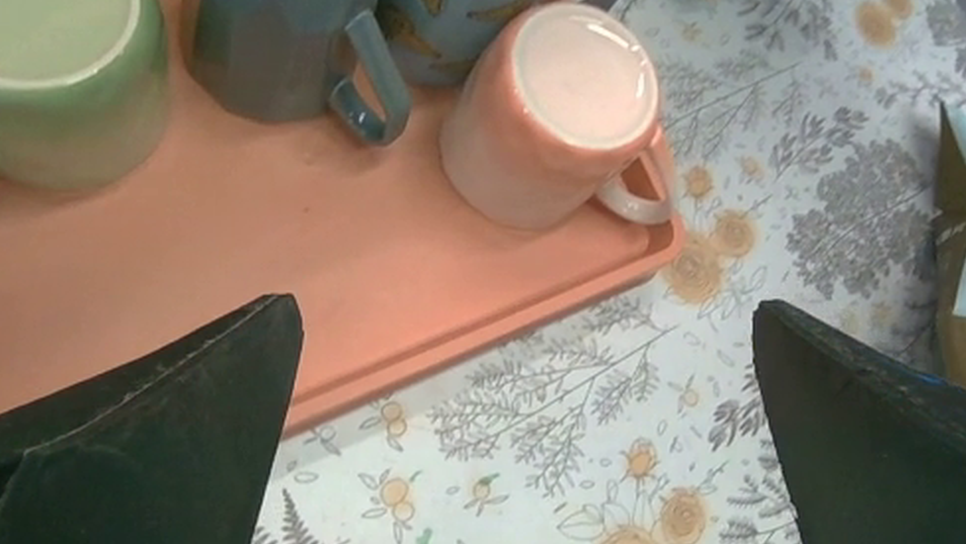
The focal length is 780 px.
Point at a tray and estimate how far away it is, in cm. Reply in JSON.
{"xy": [54, 289], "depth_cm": 31.9}
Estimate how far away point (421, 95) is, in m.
0.410
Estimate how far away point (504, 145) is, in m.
0.343
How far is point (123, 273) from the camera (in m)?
0.330
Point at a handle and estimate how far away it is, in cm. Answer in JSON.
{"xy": [374, 127], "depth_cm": 36.0}
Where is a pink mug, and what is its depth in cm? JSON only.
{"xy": [554, 117], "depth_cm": 32.9}
